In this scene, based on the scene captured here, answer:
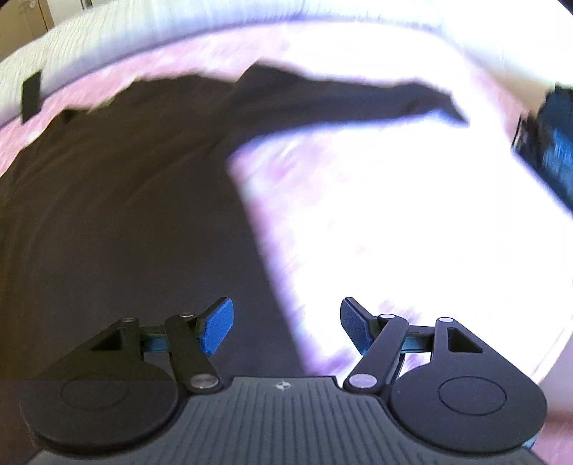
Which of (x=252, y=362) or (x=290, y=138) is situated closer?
(x=252, y=362)

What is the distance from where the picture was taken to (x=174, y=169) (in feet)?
0.865

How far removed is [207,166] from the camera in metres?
0.277

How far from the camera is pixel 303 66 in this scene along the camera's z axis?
0.395 metres

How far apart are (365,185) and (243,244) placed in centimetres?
15.0

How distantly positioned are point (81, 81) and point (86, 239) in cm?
50.8

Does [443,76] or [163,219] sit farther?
[443,76]

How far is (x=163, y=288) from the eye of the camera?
0.203m

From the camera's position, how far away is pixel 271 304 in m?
0.214

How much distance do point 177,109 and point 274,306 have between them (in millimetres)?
294

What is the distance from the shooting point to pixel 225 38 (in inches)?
18.19

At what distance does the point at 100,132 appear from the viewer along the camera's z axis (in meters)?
0.299

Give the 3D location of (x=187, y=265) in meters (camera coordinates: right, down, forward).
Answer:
(-0.080, 0.019, 0.215)

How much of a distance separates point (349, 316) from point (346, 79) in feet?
1.379

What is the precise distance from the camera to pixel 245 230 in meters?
0.244

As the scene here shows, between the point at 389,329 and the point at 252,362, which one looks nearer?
the point at 389,329

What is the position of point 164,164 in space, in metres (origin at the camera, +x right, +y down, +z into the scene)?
(-0.130, -0.086, 0.267)

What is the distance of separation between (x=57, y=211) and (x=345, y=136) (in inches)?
14.98

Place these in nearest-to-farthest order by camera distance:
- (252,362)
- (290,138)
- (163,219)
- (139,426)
(139,426) → (252,362) → (163,219) → (290,138)

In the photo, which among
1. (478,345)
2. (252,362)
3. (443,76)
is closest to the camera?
(478,345)

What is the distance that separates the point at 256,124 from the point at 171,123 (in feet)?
0.371

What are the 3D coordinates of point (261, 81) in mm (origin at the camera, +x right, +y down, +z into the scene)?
(-31, -246, 353)

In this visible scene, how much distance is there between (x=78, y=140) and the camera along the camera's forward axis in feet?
0.965
